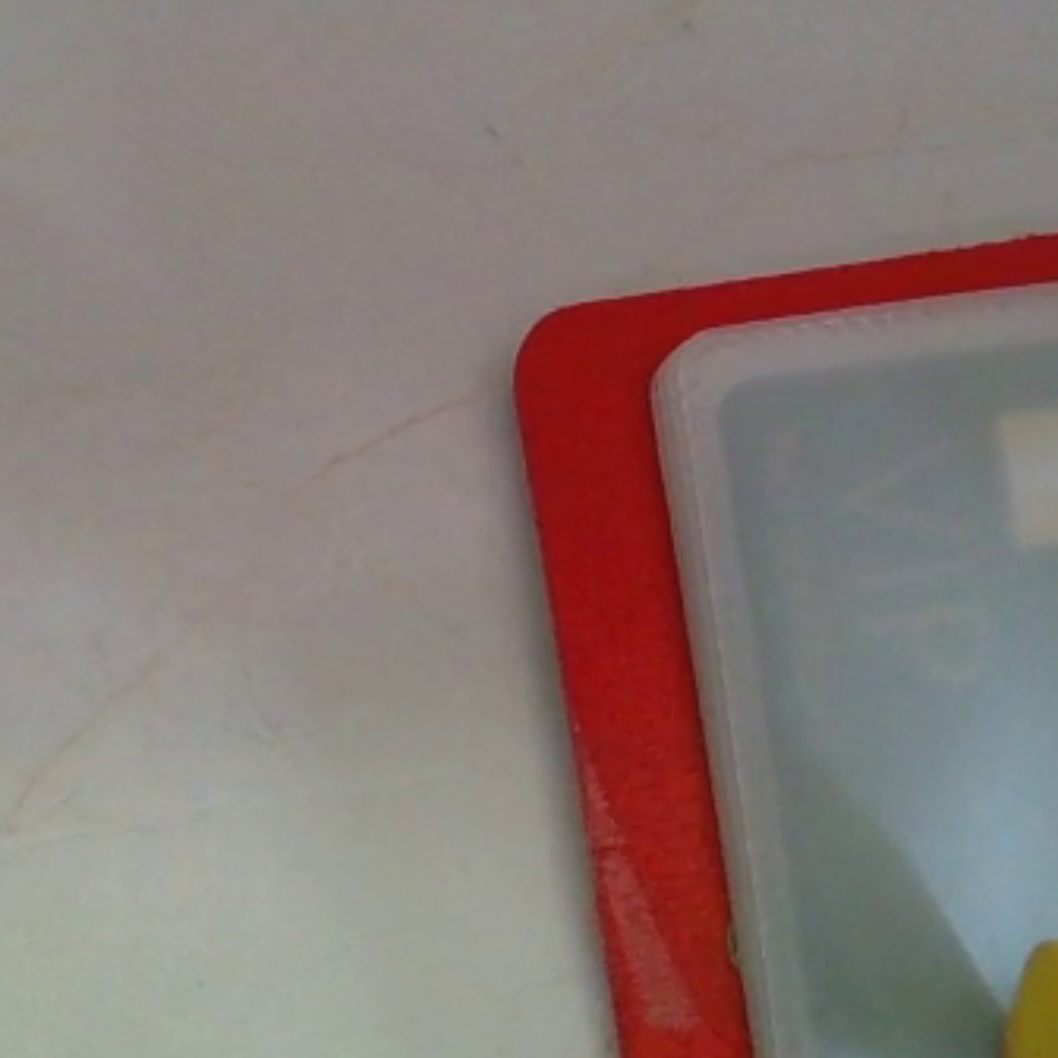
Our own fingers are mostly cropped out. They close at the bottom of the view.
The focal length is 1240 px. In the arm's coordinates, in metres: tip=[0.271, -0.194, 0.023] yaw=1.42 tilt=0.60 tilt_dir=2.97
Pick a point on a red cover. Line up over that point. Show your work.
Red cover: at (590, 363)
Going straight down, the gripper lands at: (389, 988)
Gap right in the image ≈ 0.018 m
Gap up in the image ≈ 0.052 m
Image right, in the arm's axes = (cos(yaw), sin(yaw)) = (cos(1.42), sin(1.42)) = (0.150, 0.989)
Image up, in the arm's axes = (-sin(yaw), cos(yaw)) = (-0.989, 0.150)
Move = gap right · image right + gap up · image up = 0.018 · (0.150, 0.989) + 0.052 · (-0.989, 0.150) = (-0.049, 0.026) m
Target = tip + move = (0.271, -0.194) + (-0.049, 0.026) = (0.222, -0.168) m
Distance to move = √((-0.049)² + 0.026²) = 0.055 m
Lined up to begin with (within 0.02 m)? 0.055 ≥ 0.02, so no
